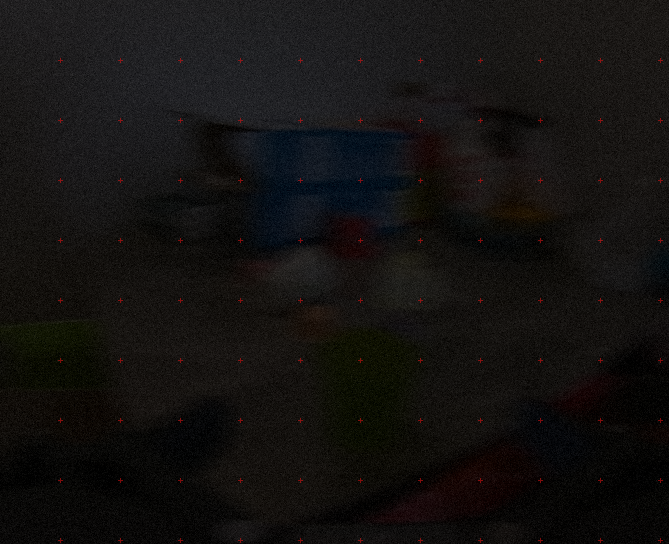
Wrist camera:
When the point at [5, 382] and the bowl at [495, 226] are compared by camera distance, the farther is the bowl at [495, 226].
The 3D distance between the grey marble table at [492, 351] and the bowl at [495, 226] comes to 13 inches.
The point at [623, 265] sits 25 inches from the camera.
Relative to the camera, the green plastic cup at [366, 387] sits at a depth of 12 inches.
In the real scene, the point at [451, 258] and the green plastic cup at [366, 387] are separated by 19 inches, point to point.
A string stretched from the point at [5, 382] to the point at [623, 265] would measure 36 inches.
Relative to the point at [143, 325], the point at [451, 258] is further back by 10 inches.
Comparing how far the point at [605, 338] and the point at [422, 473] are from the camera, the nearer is the point at [422, 473].
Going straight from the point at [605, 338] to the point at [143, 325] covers 23 inches.
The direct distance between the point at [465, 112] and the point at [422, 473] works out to 37 inches.
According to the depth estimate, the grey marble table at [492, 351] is 19 inches from the camera.
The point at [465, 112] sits 40 inches from the camera.
